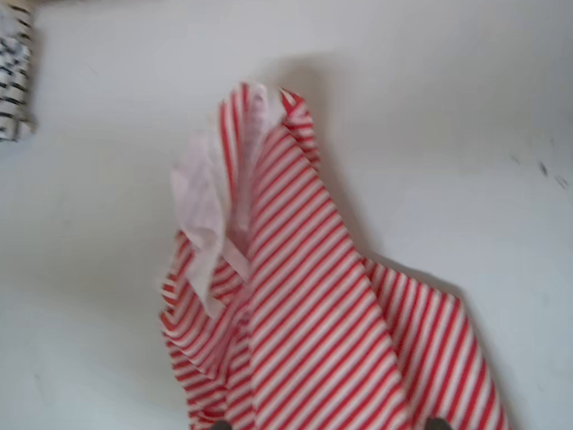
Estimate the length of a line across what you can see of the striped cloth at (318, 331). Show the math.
True size: about 22.5 cm
Opposite edges: (174, 370), (455, 296)
Size in pixels = sqrt((455 - 174)^2 + (370 - 296)^2) = 291 px
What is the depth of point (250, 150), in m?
0.30
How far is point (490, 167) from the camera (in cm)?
27.5
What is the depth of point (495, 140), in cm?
27.7
